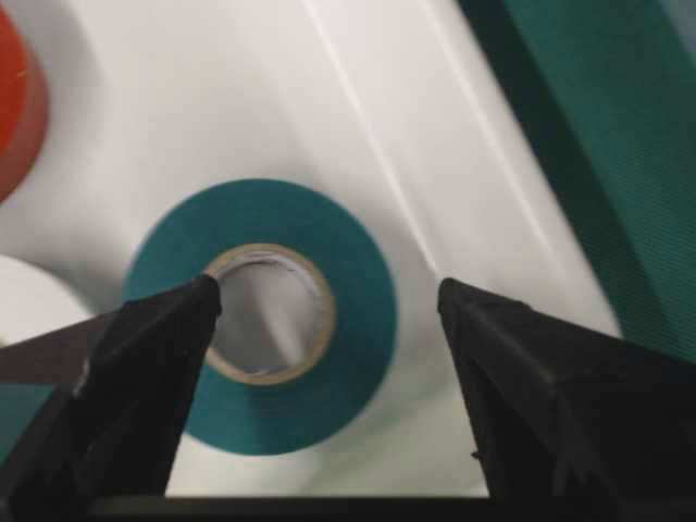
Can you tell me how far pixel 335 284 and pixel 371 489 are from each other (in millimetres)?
59

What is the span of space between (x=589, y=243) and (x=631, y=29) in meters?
0.073

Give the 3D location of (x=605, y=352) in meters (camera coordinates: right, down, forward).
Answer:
(0.037, 0.012, 0.101)

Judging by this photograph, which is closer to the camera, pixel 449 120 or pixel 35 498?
pixel 35 498

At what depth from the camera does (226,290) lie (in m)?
0.203

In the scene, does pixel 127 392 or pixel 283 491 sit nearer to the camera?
pixel 127 392

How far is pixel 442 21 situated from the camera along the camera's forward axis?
0.182m

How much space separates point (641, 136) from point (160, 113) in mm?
149

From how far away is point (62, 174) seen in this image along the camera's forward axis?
204mm

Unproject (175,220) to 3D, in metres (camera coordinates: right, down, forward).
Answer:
(-0.044, -0.013, 0.187)

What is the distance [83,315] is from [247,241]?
0.046 meters

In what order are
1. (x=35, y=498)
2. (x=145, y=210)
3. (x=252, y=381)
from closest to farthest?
(x=35, y=498) → (x=252, y=381) → (x=145, y=210)

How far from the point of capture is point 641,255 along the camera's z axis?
21.9 centimetres

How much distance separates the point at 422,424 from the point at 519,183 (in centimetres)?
7.4

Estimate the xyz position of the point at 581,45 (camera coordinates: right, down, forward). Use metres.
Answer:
(0.076, -0.072, 0.226)

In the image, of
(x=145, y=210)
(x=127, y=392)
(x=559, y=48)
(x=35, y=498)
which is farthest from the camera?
(x=559, y=48)

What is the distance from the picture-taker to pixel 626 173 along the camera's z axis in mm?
222

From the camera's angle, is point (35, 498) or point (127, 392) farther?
point (127, 392)

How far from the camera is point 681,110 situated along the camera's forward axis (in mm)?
226

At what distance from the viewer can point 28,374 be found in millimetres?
91

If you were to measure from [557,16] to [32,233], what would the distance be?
17.4 cm

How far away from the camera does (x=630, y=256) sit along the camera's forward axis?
0.219m

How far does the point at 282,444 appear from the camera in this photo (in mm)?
183
